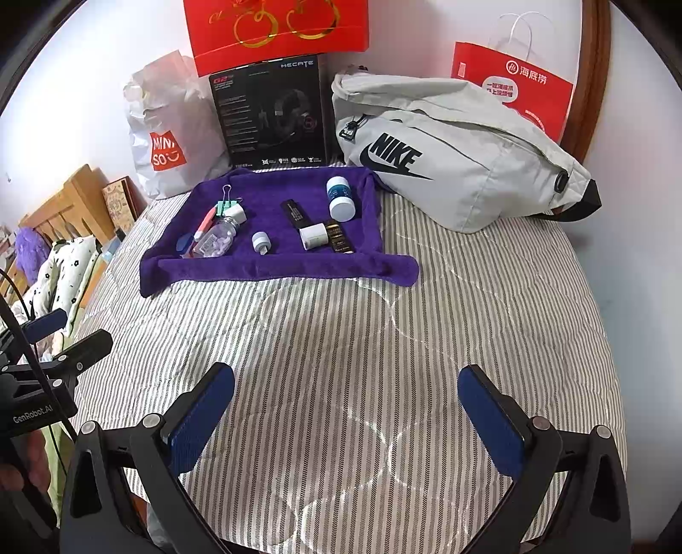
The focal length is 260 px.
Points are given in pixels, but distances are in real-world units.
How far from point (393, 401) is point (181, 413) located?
0.20 meters

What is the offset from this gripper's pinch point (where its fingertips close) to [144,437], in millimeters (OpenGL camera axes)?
(-65, -10, 75)

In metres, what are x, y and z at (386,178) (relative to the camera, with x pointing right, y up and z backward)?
(0.064, 0.178, -0.390)

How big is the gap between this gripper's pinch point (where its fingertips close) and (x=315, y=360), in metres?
0.14

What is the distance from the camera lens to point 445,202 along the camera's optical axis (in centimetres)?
33.3

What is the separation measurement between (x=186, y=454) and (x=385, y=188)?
43.6cm

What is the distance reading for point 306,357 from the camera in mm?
264

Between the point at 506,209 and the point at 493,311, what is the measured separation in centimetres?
14.7

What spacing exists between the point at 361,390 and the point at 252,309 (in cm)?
16.0

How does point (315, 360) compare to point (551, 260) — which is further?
point (551, 260)

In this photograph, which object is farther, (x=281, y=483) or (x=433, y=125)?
(x=433, y=125)

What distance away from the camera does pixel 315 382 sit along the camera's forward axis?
0.25 metres

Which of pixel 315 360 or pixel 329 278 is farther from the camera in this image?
pixel 329 278

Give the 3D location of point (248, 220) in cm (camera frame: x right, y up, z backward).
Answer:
(-15.8, 11.2, -39.3)

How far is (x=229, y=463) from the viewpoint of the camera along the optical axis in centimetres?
19.7

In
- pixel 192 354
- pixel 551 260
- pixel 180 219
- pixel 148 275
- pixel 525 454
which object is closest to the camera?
pixel 525 454

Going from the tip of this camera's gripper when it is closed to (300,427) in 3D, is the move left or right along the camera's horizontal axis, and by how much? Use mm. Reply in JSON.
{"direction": "left", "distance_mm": 44}

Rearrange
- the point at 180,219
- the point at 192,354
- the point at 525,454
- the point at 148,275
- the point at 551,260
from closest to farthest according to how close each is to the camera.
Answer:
the point at 525,454
the point at 192,354
the point at 148,275
the point at 551,260
the point at 180,219

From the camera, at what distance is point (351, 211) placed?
36.1cm

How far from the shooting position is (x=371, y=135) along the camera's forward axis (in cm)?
37.2

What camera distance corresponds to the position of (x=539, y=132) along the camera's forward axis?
8.73 inches

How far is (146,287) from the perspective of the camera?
300 millimetres

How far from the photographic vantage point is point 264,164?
0.49 meters

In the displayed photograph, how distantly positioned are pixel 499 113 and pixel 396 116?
0.17 meters

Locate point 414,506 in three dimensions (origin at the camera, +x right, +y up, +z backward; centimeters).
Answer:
(6.1, -19.5, -17.0)

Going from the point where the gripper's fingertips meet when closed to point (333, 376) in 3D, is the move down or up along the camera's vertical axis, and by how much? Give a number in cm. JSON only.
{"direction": "down", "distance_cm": 4.9}

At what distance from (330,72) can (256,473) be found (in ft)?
1.98
